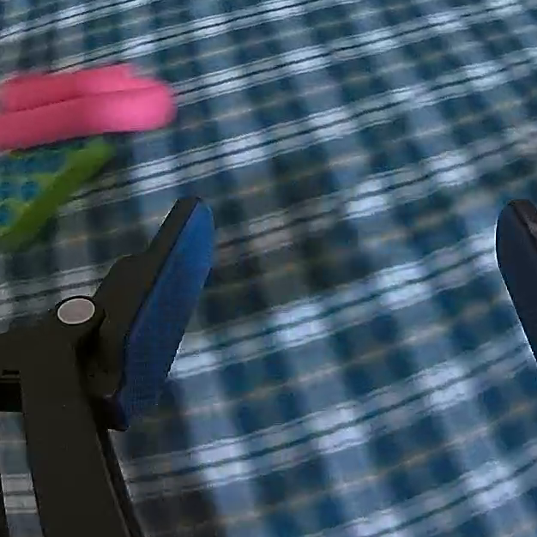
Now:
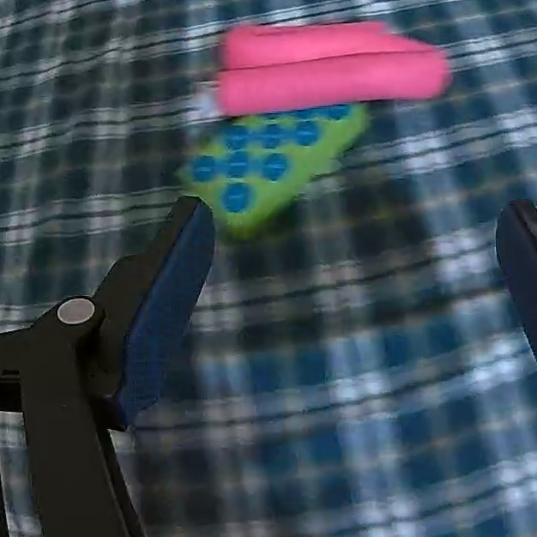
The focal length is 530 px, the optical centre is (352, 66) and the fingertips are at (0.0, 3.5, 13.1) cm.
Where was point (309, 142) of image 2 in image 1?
[54, 170]
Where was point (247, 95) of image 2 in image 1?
[10, 134]
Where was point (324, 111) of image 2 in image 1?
[69, 144]
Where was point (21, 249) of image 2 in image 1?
out of view
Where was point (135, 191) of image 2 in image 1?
out of view
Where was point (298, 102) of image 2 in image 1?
[45, 137]
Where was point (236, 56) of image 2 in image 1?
[5, 102]
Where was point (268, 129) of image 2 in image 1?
[28, 160]
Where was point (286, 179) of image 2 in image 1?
[35, 200]
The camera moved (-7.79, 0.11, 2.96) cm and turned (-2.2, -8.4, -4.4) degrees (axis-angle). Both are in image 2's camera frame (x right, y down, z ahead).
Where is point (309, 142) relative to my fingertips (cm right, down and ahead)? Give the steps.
In image 1: (54, 170)
Lens distortion: too large to triangulate
Depth ≈ 16.9 cm
Right of the camera = (x − centre x) × depth ÷ focal length = (309 − 352) × 16.9 ÷ 530 = -1.4 cm
Down from the camera = (y − centre y) × depth ÷ focal length = (142 − 66) × 16.9 ÷ 530 = 2.4 cm
From the fingertips = (right, down, depth) − fingertips = (-1.4, 2.4, 16.9) − (0.0, 3.5, 13.1) = (-1.4, -1.1, 3.8) cm
Between the fingers? no
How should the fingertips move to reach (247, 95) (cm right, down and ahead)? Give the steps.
In image 1: (10, 134)
Lens distortion: too large to triangulate
Depth ≈ 16.8 cm
Right of the camera = (x − centre x) × depth ÷ focal length = (247 − 352) × 16.8 ÷ 530 = -3.3 cm
Down from the camera = (y − centre y) × depth ÷ focal length = (95 − 66) × 16.8 ÷ 530 = 0.9 cm
From the fingertips = (right, down, depth) − fingertips = (-3.3, 0.9, 16.8) − (0.0, 3.5, 13.1) = (-3.3, -2.6, 3.7) cm
Between the fingers? no
